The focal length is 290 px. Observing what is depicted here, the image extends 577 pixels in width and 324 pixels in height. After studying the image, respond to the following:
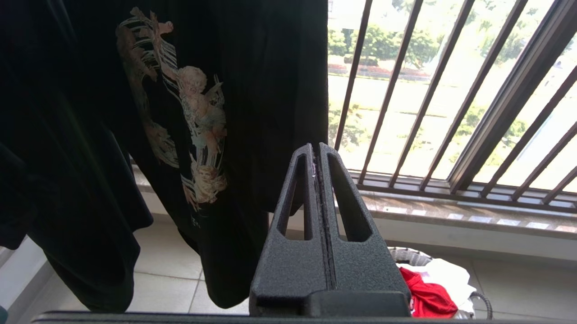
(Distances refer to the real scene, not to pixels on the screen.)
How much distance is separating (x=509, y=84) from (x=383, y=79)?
407 millimetres

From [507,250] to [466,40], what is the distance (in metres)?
0.992

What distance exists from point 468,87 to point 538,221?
0.716 metres

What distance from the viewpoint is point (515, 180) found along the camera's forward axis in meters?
1.204

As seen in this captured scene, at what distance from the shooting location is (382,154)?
116.9 cm

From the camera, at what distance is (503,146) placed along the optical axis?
1.090 meters

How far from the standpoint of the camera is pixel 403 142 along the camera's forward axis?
1115mm

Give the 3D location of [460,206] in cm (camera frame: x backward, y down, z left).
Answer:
(-123.4, 17.4, -73.8)

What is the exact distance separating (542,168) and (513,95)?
0.379m

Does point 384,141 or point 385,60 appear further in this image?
point 384,141

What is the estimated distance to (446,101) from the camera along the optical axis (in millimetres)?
977

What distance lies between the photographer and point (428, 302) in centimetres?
81.7

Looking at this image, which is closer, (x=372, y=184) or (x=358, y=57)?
(x=358, y=57)

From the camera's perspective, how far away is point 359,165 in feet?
3.993

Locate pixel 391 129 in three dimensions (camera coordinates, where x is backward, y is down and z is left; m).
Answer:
(-1.078, -0.133, -0.386)

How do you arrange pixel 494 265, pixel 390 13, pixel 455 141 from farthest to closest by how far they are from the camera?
pixel 494 265
pixel 455 141
pixel 390 13

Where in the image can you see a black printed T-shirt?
(180, 117)

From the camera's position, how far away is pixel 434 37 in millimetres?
835
